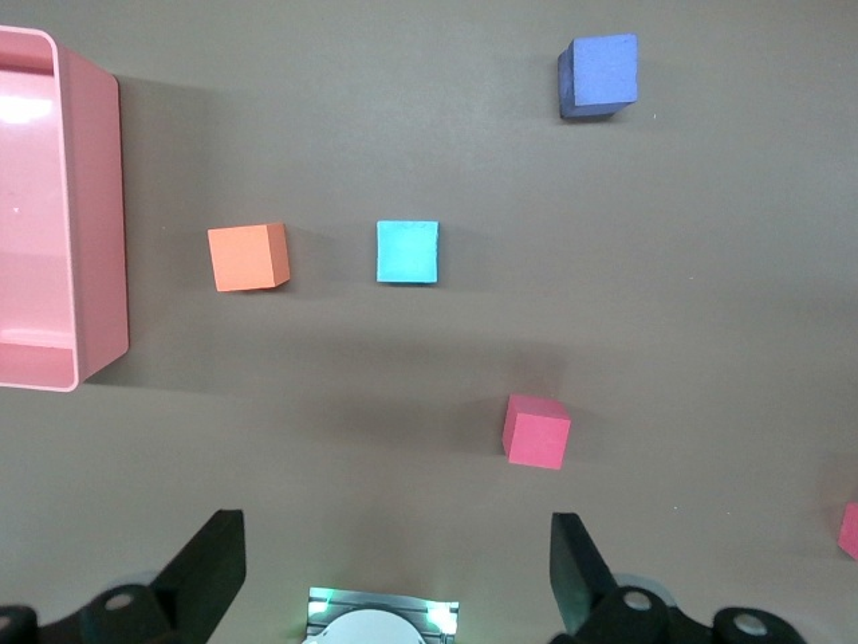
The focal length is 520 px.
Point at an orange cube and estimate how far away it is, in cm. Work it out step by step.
Pixel: (251, 256)
Endpoints: (212, 261), (288, 254)
Size in pixels = sqrt((288 - 212)^2 + (261 - 254)^2) = 76 px
Actual size ≈ 7.8 cm
Distance = focal length * actual size / size in pixels = 520 * 7.8 / 76 = 53.4 cm
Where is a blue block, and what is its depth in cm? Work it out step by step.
Pixel: (409, 250)
Endpoints: (407, 220), (407, 285)
Size in pixels = 285 - 220 = 65 px
Actual size ≈ 6.4 cm
Distance = focal length * actual size / size in pixels = 520 * 6.4 / 65 = 51.2 cm
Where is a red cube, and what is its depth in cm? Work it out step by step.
Pixel: (536, 432)
Endpoints: (530, 466), (541, 397)
Size in pixels = sqrt((541 - 530)^2 + (466 - 397)^2) = 70 px
Actual size ≈ 7.8 cm
Distance = focal length * actual size / size in pixels = 520 * 7.8 / 70 = 57.9 cm
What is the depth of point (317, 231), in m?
0.571
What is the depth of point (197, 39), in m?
0.528
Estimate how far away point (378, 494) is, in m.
0.640
